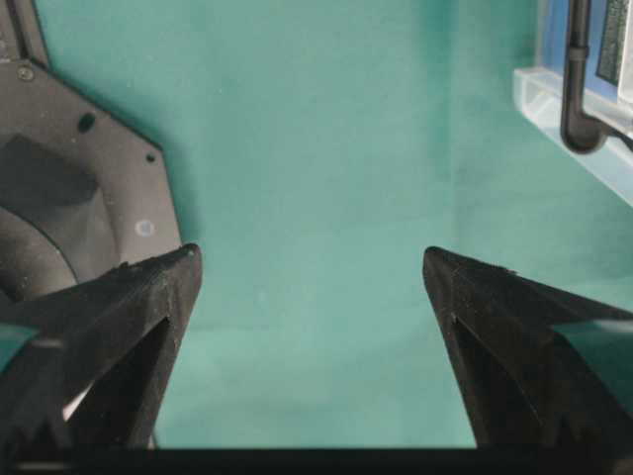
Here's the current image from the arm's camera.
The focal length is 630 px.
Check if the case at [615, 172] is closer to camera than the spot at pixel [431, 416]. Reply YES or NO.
YES
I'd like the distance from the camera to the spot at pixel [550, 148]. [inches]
Approximately 15.9 in.
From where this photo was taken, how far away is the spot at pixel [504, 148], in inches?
It's about 15.8 in away.
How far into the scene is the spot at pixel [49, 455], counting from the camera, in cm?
Roughly 8.9 cm from the viewpoint.
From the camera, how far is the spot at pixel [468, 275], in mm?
I'd estimate 133 mm.
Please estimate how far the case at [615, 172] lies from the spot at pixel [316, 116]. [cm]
Looks like 17.2 cm.
